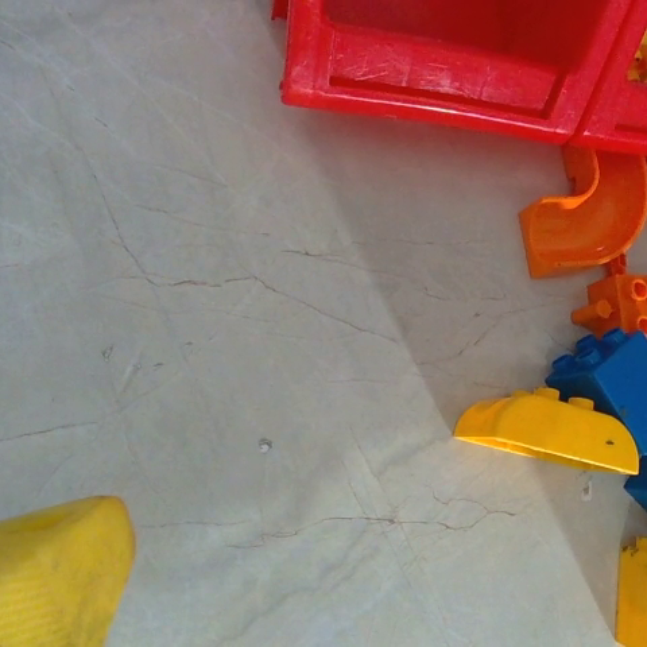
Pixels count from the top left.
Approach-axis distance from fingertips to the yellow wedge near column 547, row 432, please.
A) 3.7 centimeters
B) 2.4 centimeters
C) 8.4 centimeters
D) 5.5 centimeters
C)
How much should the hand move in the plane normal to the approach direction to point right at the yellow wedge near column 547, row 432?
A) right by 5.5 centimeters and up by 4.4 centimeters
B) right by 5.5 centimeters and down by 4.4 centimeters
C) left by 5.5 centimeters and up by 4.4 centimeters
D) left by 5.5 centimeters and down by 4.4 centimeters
B)
